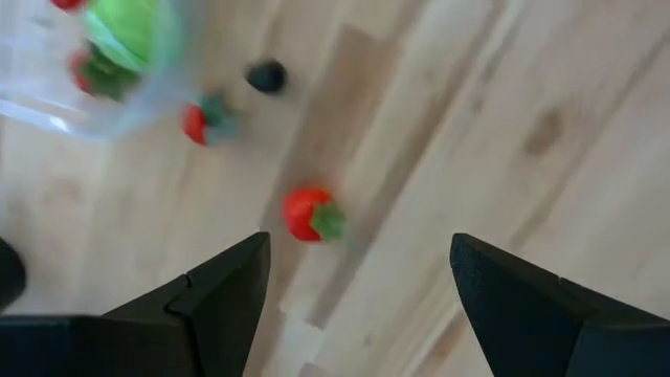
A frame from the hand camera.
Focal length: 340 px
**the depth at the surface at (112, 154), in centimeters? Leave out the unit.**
27.0

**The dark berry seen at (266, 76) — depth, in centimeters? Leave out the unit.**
21.7

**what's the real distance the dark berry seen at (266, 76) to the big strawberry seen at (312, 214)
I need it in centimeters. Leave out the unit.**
9.4

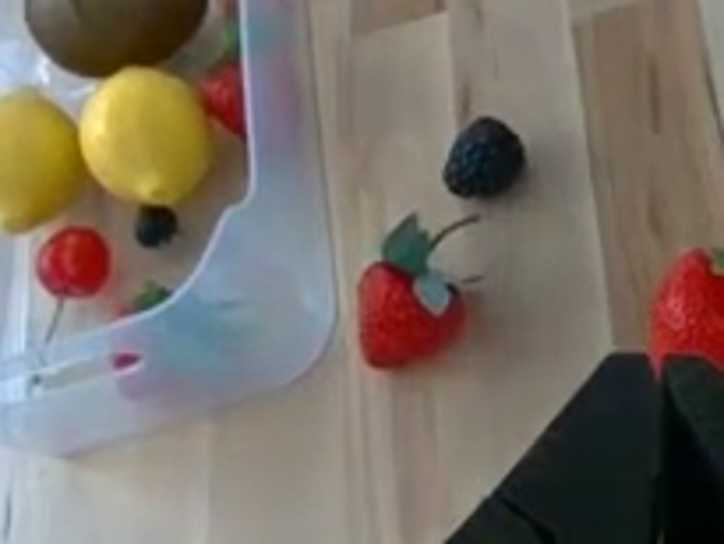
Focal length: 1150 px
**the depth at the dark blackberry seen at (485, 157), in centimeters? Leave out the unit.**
35.0

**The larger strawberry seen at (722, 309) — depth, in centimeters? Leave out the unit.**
28.2

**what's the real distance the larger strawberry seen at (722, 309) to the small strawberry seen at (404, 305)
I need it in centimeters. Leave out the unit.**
9.5

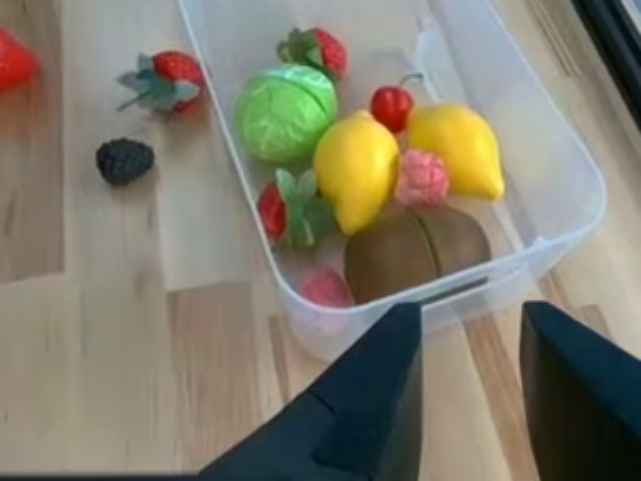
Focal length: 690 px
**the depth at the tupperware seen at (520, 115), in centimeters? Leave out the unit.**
33.7

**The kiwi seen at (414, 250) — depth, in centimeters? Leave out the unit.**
29.9

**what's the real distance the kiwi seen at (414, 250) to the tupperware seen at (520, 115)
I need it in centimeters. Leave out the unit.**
9.7

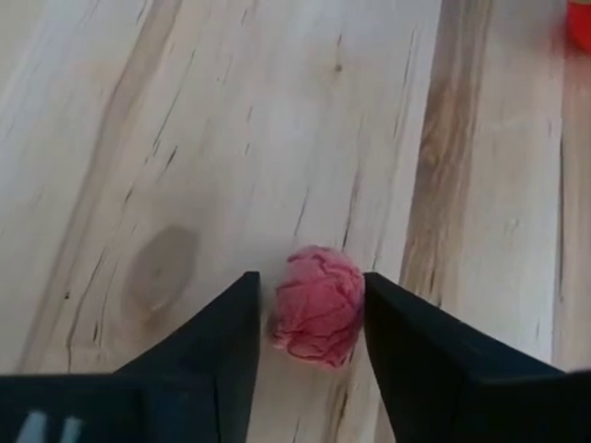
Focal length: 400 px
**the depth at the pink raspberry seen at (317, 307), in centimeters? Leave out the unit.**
8.8

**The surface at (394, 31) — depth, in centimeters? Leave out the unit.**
12.1

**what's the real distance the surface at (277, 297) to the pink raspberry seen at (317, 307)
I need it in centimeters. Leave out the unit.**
0.9

